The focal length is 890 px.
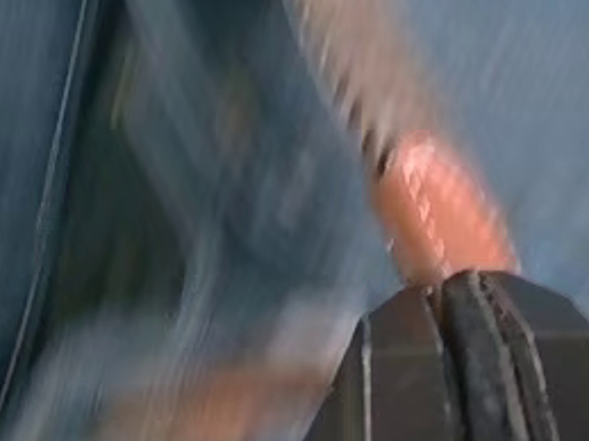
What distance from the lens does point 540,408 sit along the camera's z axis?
66 mm

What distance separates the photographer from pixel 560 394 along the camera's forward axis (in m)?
0.07

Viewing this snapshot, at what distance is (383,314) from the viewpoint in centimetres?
7.7

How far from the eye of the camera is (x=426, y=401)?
0.07 meters

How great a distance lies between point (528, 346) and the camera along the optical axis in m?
0.07

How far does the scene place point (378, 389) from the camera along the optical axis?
0.222 ft

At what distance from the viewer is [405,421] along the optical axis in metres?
0.07

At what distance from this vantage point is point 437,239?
96 mm

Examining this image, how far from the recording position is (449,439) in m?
0.06
